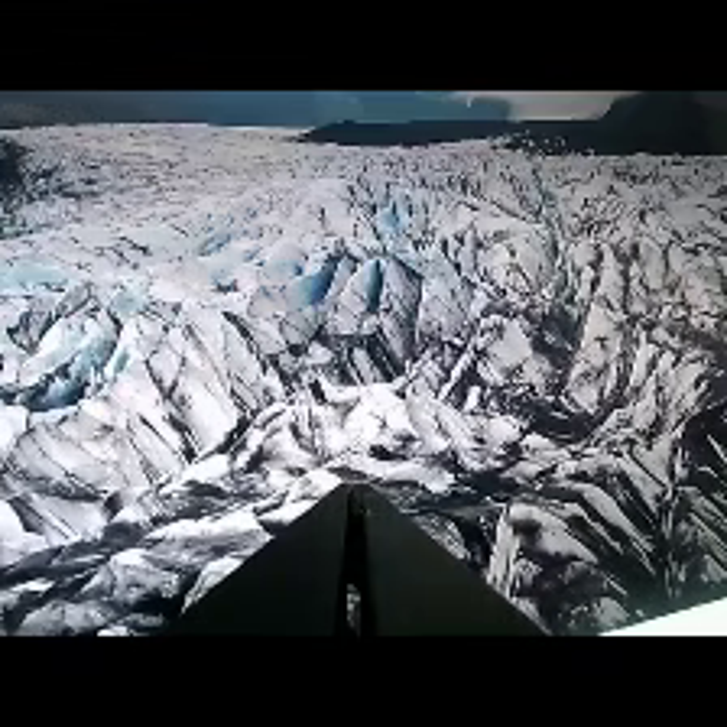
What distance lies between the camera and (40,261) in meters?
0.600

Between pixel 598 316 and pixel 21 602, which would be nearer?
pixel 21 602

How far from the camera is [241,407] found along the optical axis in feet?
1.962

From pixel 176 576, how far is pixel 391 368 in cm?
23.7

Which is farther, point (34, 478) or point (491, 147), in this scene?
point (491, 147)

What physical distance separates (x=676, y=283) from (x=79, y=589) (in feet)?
1.974

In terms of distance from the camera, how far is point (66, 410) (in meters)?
0.565

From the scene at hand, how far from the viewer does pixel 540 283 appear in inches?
28.28

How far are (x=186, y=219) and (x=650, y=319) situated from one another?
1.430ft

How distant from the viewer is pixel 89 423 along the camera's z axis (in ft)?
1.855

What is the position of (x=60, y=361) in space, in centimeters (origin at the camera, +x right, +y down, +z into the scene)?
(-20.7, -1.1, 57.7)

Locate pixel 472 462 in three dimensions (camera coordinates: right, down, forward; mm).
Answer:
(108, 70, 635)

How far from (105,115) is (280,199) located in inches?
6.42

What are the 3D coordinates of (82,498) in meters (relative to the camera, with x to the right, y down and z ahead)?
(-0.180, 0.085, 0.544)

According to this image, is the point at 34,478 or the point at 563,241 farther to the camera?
the point at 563,241

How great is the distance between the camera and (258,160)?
0.690 metres

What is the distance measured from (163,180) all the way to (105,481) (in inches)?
10.34

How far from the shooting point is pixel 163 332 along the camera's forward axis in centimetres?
60.6

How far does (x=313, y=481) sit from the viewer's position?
593mm

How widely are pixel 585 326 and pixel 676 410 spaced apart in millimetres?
111

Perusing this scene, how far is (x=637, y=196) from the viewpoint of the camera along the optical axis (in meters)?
0.793
